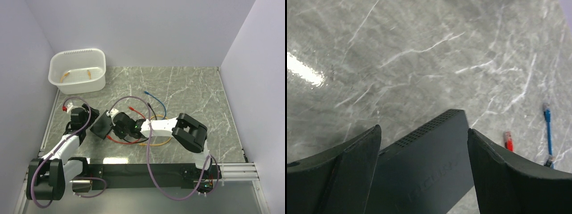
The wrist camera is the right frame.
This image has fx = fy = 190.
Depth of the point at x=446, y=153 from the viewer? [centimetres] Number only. 21.0
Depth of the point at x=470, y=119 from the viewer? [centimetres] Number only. 26.8
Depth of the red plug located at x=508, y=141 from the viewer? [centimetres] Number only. 31.7
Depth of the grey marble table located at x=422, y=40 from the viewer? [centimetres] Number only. 21.6
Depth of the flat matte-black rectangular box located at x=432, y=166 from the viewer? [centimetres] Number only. 19.8
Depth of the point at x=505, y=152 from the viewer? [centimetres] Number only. 9.5
